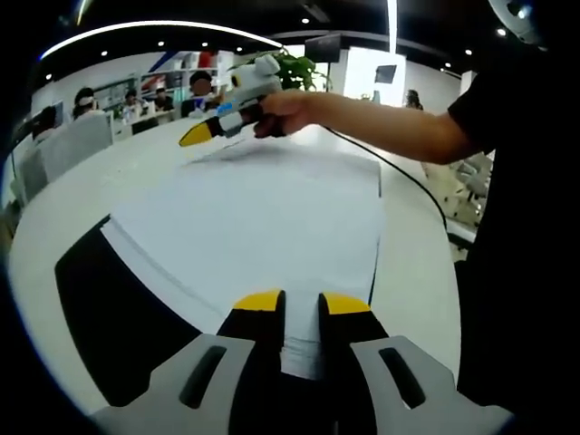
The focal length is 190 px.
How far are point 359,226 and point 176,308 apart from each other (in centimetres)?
18.2

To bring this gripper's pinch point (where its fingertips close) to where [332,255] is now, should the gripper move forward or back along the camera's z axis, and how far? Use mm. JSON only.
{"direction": "forward", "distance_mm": 34}

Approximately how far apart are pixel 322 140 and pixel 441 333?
484 millimetres

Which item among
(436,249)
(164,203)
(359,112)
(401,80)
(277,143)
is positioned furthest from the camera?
(401,80)

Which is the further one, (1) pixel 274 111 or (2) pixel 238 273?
(1) pixel 274 111

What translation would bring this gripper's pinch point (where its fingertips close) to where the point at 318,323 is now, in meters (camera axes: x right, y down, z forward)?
(0.015, 0.020, -0.017)

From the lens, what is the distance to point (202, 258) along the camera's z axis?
0.463 ft

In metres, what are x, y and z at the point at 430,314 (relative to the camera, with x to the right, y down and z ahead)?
(0.104, 0.081, 0.108)

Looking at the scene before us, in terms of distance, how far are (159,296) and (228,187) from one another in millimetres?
166

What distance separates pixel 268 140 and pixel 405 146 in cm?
31.4

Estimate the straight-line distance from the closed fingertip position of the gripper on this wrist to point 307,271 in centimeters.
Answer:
2.1

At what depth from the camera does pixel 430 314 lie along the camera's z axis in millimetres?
109

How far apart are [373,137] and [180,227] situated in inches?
11.88

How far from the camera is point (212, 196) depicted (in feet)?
0.720

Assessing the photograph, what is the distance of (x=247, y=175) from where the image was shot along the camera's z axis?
27.1cm

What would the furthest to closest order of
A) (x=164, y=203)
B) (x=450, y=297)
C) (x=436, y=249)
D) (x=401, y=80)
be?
(x=401, y=80) > (x=164, y=203) > (x=436, y=249) > (x=450, y=297)

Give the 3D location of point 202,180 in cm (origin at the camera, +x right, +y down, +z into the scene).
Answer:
(-13.9, -4.5, 25.1)

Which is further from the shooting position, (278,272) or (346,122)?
(346,122)

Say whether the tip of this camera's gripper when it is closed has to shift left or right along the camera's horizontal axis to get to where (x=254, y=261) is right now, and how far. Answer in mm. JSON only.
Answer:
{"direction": "left", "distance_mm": 33}

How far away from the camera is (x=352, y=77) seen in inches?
153.48

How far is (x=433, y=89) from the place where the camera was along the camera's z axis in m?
3.215

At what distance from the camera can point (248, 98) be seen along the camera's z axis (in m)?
0.263

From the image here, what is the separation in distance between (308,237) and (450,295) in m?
0.149

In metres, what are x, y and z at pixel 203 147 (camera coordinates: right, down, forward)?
(-0.220, -0.151, 0.389)

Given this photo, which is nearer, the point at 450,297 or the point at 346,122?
the point at 450,297

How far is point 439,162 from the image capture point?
0.925 ft

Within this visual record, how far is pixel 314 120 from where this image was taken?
0.974ft
